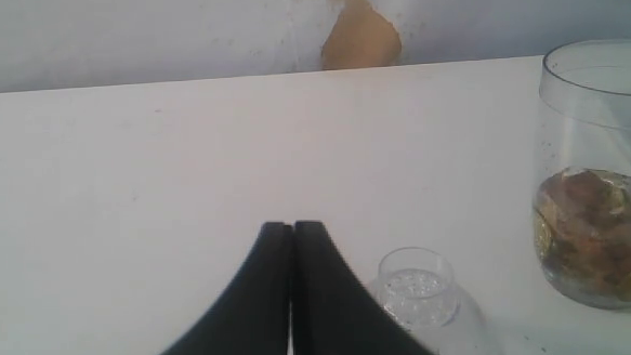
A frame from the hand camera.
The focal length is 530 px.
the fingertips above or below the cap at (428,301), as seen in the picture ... above
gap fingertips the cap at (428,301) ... 201 mm
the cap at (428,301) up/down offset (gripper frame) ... down: 128 mm
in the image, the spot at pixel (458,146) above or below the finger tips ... above
